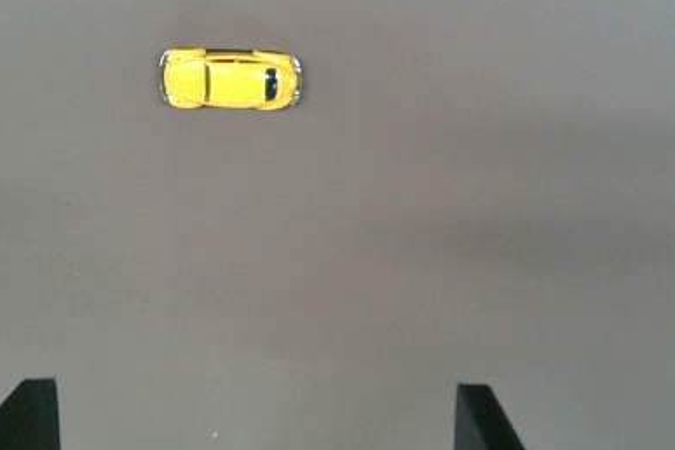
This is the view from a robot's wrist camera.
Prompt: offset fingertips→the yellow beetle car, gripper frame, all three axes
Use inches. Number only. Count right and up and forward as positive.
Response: -1.9, 2.9, 14.3

